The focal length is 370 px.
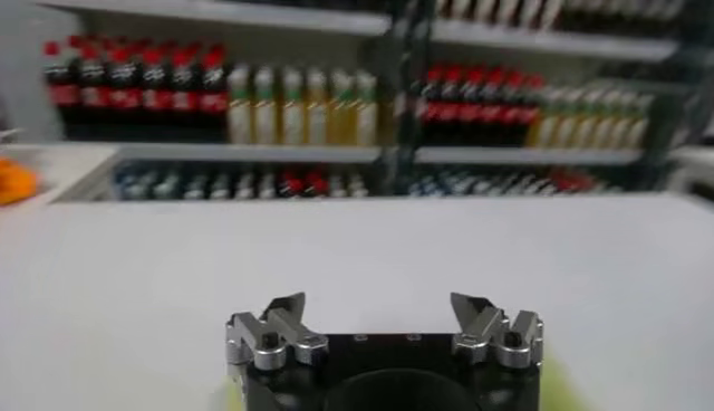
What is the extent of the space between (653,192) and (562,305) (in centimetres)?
121.7

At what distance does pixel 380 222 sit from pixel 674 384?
0.366 metres

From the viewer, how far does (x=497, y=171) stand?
1478mm

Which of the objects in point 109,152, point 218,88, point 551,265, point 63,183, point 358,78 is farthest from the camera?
point 358,78

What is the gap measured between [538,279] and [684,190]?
1132 mm

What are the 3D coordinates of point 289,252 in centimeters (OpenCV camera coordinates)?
(-8.6, 5.3, 46.7)

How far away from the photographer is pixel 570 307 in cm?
41.5

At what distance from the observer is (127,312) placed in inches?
13.97

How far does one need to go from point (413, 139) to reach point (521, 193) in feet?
1.729

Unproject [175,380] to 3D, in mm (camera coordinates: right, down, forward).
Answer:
(-147, 136, 295)

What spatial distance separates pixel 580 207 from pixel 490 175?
76.7cm

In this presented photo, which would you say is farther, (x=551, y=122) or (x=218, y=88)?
(x=551, y=122)

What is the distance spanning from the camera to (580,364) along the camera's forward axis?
13.47 inches

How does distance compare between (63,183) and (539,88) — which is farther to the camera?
(539,88)

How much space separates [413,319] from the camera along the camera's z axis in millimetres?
378

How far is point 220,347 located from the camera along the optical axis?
32.7 cm

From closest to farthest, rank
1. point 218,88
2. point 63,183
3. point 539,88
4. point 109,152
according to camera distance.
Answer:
point 63,183 < point 109,152 < point 218,88 < point 539,88

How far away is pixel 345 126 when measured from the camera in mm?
1101

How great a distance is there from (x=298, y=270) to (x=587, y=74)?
1.627 metres

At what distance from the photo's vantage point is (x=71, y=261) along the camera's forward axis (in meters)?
0.417

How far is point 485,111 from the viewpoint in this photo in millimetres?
1164

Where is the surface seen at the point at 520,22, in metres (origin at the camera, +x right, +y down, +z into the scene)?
(0.492, -0.566, 1.099)

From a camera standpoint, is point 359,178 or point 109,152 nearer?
point 109,152
